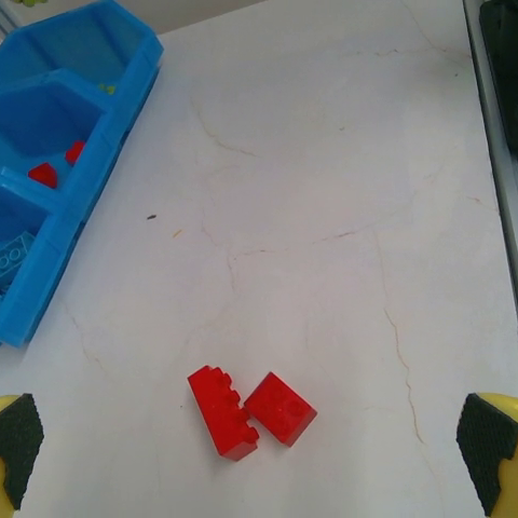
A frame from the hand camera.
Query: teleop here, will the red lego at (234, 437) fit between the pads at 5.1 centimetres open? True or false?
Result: true
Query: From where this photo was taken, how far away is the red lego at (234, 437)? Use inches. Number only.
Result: 11
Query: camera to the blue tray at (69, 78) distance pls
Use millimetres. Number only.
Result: 501
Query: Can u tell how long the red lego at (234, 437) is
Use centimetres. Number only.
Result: 7
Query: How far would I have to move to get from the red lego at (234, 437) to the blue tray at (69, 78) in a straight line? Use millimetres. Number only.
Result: 446
